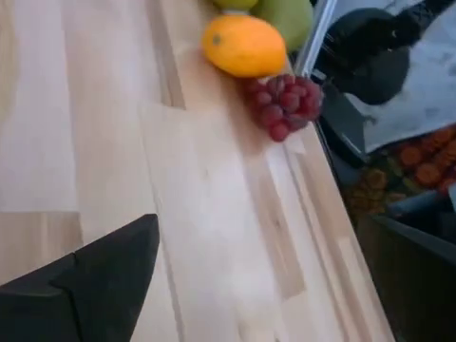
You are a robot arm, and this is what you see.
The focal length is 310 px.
To point straight at the fruit at (x=243, y=43), the robot's hand shifts in its camera picture up.
Depth-wise, along the approach, the fruit at (x=243, y=43) lies in front of the fingers by 0.194 meters.
